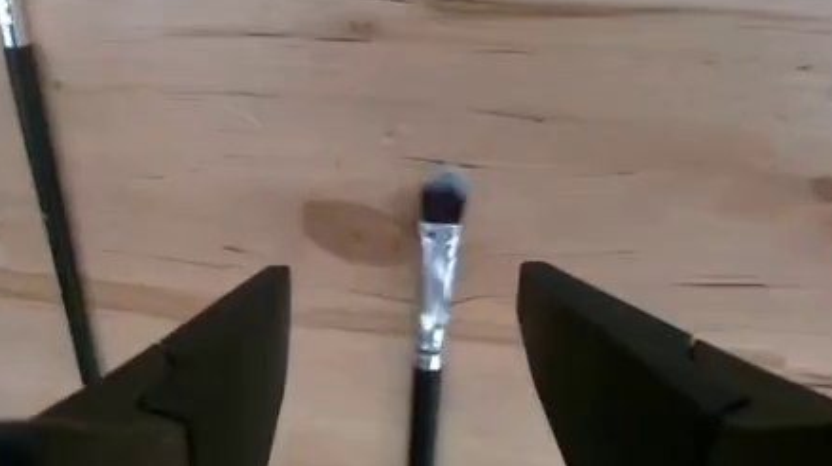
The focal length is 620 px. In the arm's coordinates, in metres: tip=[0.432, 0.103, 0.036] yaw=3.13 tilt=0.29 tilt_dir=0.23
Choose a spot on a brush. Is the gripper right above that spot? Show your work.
Brush: pixel (444, 192)
Where the gripper would land: (450, 193)
Error right in the picture ≈ -0.002 m
Error up in the picture ≈ 0.000 m
Picture right, in the arm's axes = (cos(yaw), sin(yaw)) = (cos(3.13), sin(3.13)) = (-1.000, 0.012)
Picture up, in the arm's axes = (-sin(yaw), cos(yaw)) = (-0.012, -1.000)
Move = error right · picture right + error up · picture up = -0.002 · (-1.000, 0.012) + 0.000 · (-0.012, -1.000) = (0.002, 0.000) m
Goal = tip + move = (0.432, 0.103) + (0.002, 0.000) = (0.434, 0.103) m
Length of the move = √(0.002² + 0.000²) = 0.002 m
Lined up (within 0.02 m)? 0.002 < 0.02, so yes
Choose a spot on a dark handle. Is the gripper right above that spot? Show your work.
Dark handle: pixel (427, 379)
Where the gripper would land: (450, 193)
Error right in the picture ≈ -0.002 m
Error up in the picture ≈ -0.053 m
Picture right, in the arm's axes = (cos(yaw), sin(yaw)) = (cos(3.13), sin(3.13)) = (-1.000, 0.012)
Picture up, in the arm's axes = (-sin(yaw), cos(yaw)) = (-0.012, -1.000)
Move = error right · picture right + error up · picture up = -0.002 · (-1.000, 0.012) + (-0.053) · (-0.012, -1.000) = (0.003, 0.053) m
Goal = tip + move = (0.432, 0.103) + (0.003, 0.053) = (0.435, 0.156) m
Length of the move = √(0.003² + 0.053²) = 0.053 m
Lined up (within 0.02 m)? 0.053 ≥ 0.02, so no
